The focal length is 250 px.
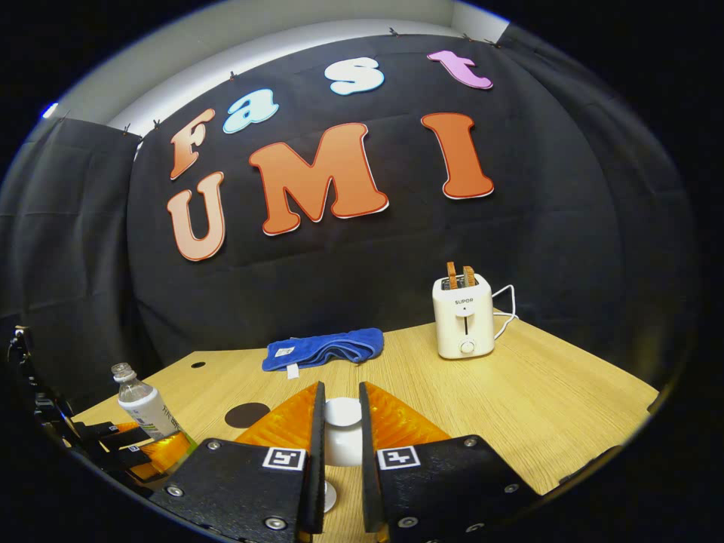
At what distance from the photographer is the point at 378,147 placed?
55.4 cm

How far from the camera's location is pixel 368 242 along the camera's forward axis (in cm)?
60.2

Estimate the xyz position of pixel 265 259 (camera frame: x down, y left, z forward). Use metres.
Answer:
(-0.041, 0.272, 0.640)

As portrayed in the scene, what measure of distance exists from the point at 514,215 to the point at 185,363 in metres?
1.139

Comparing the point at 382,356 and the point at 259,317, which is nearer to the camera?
the point at 382,356

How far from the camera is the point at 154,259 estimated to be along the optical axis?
662mm

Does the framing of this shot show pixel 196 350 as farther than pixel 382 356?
Yes

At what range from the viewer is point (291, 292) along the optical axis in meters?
0.651

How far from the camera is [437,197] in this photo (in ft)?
1.820

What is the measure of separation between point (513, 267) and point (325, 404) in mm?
624

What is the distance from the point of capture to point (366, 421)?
97 millimetres

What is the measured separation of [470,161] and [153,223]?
3.636 feet

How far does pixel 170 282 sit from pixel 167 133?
0.799 meters

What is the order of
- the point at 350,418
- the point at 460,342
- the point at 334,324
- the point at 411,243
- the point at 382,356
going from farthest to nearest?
the point at 334,324, the point at 411,243, the point at 382,356, the point at 460,342, the point at 350,418

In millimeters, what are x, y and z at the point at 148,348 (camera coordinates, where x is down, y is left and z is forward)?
(361, 879, 651)

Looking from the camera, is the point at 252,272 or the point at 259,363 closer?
the point at 259,363

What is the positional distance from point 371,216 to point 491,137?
442mm

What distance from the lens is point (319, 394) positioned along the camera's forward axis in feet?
0.410

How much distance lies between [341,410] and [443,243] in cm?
53.9

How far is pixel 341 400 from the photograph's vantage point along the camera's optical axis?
124 millimetres

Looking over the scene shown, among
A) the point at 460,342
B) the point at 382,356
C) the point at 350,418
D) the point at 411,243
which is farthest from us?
the point at 411,243

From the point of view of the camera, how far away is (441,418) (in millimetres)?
260

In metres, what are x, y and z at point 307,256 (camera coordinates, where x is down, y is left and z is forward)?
(-0.047, 0.145, 0.627)
